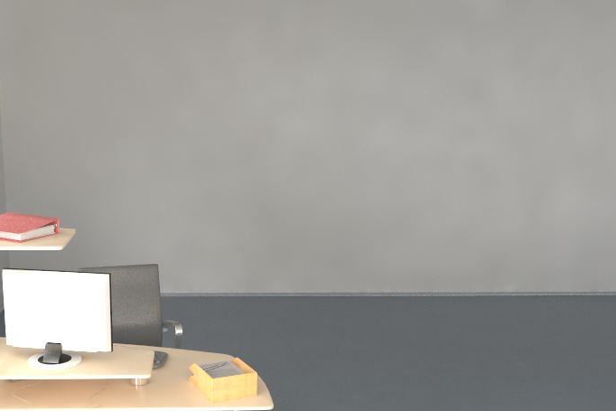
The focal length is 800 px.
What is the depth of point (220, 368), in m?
3.830
